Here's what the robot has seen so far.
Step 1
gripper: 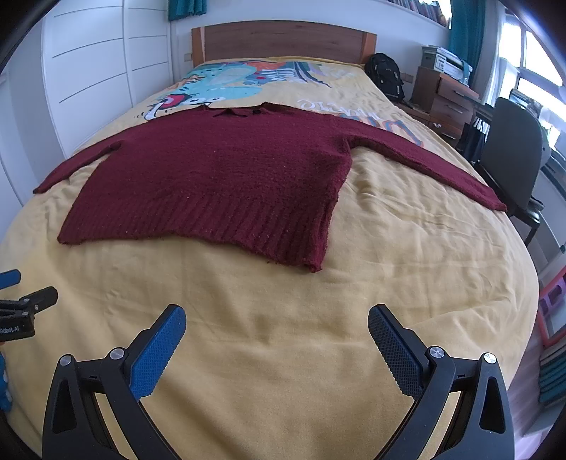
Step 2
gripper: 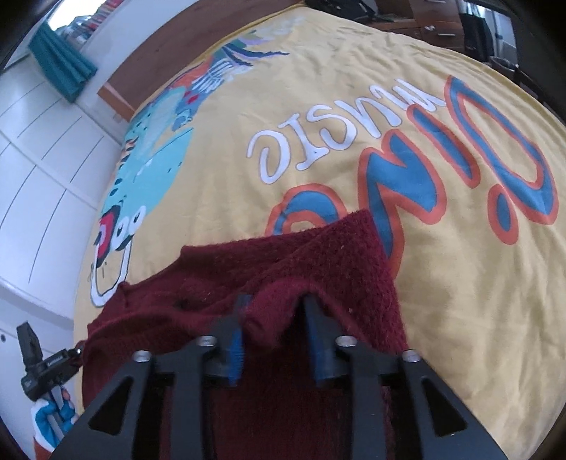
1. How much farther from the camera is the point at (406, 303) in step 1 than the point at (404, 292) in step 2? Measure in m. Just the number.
0.053
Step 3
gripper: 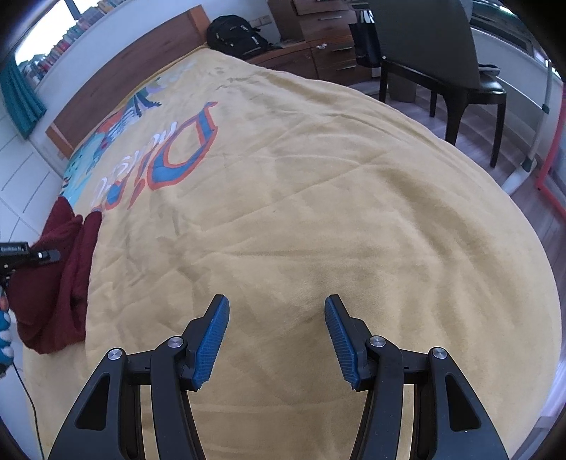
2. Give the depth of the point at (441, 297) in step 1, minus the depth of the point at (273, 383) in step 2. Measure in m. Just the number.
0.064
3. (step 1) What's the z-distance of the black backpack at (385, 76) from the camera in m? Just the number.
1.178
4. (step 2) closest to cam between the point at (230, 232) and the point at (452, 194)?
point at (452, 194)
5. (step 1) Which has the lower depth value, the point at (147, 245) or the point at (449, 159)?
point at (147, 245)
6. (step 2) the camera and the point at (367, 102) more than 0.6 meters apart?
no
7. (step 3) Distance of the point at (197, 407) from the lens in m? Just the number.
0.111
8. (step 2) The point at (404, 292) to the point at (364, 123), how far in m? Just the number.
0.191
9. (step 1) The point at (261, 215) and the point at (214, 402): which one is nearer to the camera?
point at (214, 402)
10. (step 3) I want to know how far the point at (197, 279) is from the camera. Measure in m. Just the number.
0.157
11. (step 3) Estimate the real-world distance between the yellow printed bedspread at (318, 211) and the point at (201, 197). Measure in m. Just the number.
0.118
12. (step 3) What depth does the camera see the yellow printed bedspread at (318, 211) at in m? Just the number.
0.160
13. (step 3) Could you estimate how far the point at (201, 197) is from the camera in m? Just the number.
0.206
